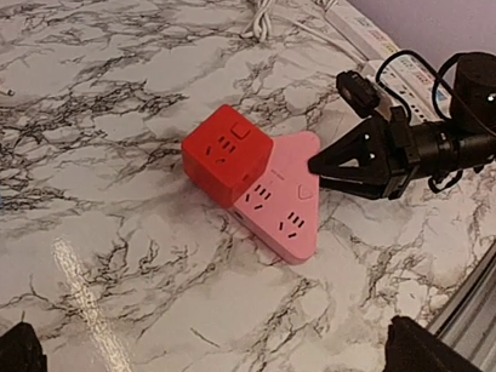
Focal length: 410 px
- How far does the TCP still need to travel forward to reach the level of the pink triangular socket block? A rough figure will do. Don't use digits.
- twenty-six centimetres
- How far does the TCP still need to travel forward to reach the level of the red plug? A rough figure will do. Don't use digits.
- twenty-five centimetres
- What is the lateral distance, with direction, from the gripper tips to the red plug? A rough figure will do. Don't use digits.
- right: one centimetre
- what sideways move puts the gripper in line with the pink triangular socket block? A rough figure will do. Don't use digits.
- right: six centimetres
